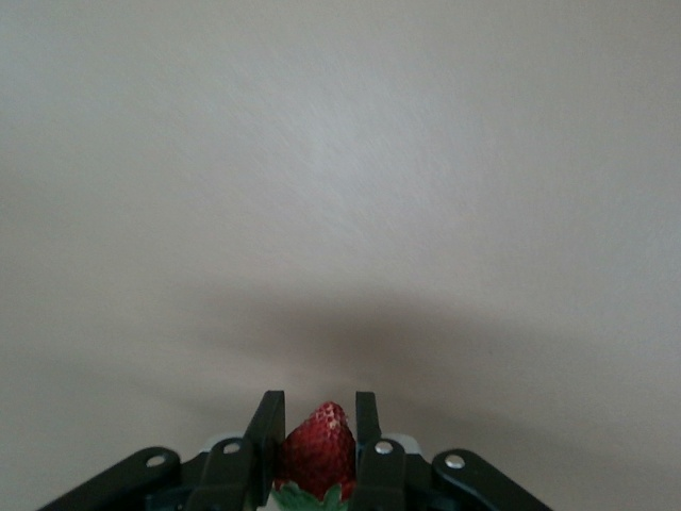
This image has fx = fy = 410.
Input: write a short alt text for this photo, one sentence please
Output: a black robot gripper holds a piece of fruit in front of a plain pale surface.
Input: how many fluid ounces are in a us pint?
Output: 16 fluid ounces
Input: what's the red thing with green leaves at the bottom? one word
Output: strawberry
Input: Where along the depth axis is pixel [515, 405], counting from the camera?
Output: 20.8 cm
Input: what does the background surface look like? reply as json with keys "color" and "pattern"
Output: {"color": "pale grey-beige", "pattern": "plain"}
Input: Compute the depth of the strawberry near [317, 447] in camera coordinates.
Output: 13.8 cm
